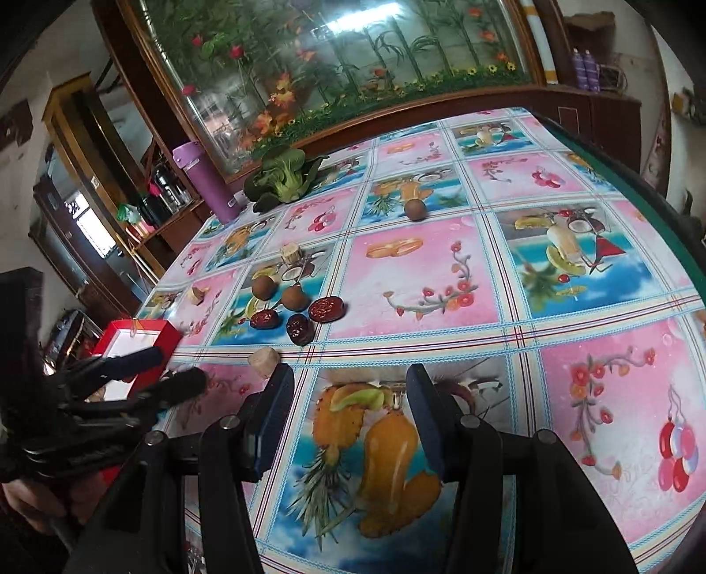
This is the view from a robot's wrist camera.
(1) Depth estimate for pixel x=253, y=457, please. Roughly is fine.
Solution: 6 cm.
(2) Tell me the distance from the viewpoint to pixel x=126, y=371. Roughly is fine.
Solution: It's 16 cm away.
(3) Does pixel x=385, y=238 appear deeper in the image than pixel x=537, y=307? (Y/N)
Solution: Y
